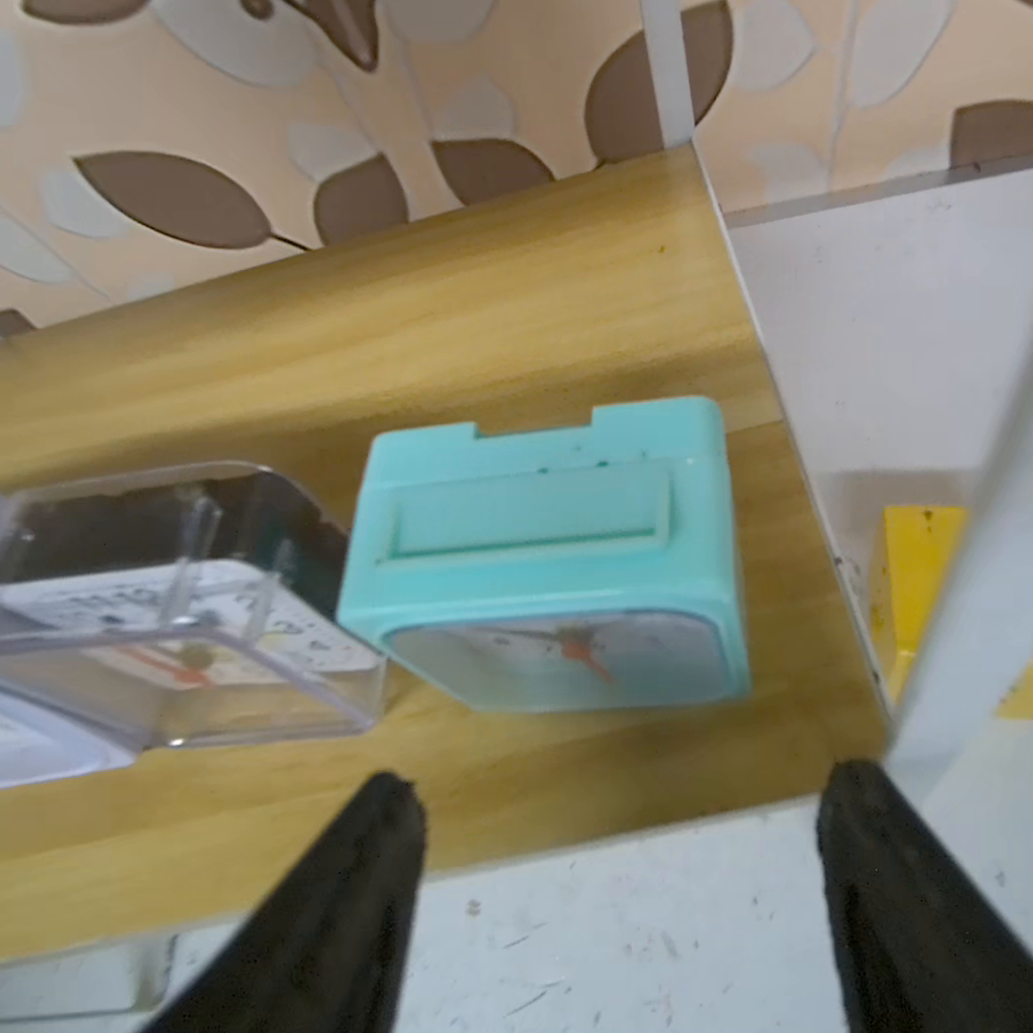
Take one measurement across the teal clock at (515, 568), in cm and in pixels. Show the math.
Real size ≈ 6.1 cm
Endpoints: (344, 586), (736, 546)
Size in pixels = √((736 − 344)² + (586 − 546)²) = 394 px
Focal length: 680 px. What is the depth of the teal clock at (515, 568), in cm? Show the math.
Distance = focal length × real size ÷ size in pixels = 680 × 6.1 ÷ 394 = 10.5 cm
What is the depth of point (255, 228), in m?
0.488
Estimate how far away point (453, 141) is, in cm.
44.5
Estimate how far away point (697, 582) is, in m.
0.097
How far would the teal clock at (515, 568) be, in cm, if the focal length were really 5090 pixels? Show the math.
Distance = focal length × real size ÷ size in pixels = 5090 × 6.1 ÷ 394 = 78.8 cm
